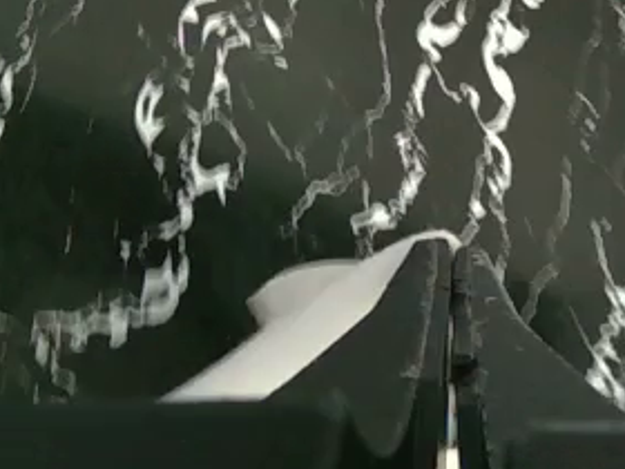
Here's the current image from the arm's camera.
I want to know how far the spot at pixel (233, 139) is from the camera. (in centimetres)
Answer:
about 39.6 cm
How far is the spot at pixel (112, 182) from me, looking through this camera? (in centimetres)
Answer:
about 37.6 cm
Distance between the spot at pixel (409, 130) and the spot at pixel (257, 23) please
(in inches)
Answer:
about 3.6 in
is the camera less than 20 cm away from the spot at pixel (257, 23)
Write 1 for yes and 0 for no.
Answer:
0
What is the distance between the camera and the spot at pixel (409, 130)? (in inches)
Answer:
about 17.0 in
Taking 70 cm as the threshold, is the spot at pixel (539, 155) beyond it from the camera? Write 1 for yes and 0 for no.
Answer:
0
